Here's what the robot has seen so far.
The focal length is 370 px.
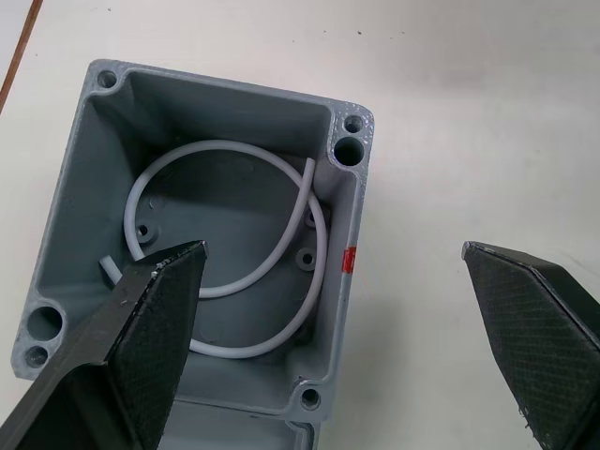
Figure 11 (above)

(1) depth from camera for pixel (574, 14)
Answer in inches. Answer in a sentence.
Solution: In this image, the depth of pixel (574, 14) is roughly 6.4 inches.
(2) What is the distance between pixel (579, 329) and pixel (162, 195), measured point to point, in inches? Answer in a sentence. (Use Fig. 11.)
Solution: The Euclidean distance from pixel (579, 329) to pixel (162, 195) measures 4.8 inches.
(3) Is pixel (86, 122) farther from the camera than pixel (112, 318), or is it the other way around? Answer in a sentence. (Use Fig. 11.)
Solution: Of pixel (86, 122) and pixel (112, 318), the one with the larger depth is pixel (86, 122).
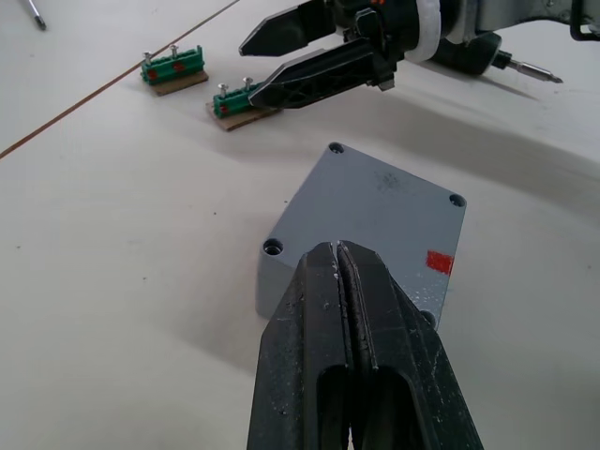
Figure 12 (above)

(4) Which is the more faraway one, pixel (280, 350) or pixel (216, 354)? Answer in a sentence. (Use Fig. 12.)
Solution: Between pixel (280, 350) and pixel (216, 354), the more distant from the lens is pixel (216, 354).
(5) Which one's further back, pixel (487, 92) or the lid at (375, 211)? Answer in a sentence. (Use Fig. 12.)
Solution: Comparing the lid at (375, 211) and pixel (487, 92), the more distant object is pixel (487, 92).
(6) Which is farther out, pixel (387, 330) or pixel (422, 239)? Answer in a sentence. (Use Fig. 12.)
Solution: Measured from the camera, the farther of pixel (387, 330) and pixel (422, 239) is pixel (422, 239).
